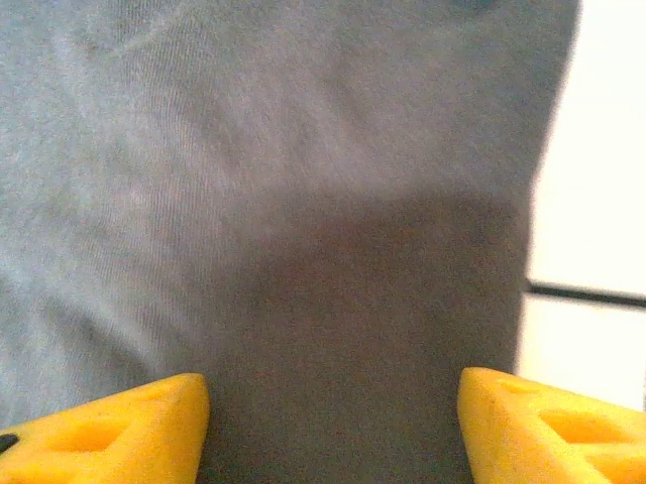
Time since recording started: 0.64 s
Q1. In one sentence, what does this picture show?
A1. It shows a close-up of grey cloth on a white surface, seen between two yellow-orange gripper fingers.

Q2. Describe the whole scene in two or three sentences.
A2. A piece of grey fabric with soft folds fills most of the view, with a dark shadow across its lower middle. Two yellow-orange gripper fingers reach in from the bottom corners. On the right there is a bright white surface crossed by a thin dark line.

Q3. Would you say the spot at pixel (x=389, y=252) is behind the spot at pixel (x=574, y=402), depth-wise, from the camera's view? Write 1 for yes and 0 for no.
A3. 1

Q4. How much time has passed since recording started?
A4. 0.64 s

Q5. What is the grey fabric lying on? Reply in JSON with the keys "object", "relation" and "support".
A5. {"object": "grey fabric", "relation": "on", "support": "white surface with a dark line"}

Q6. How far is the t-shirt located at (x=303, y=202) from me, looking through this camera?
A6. 12.0 centimeters.

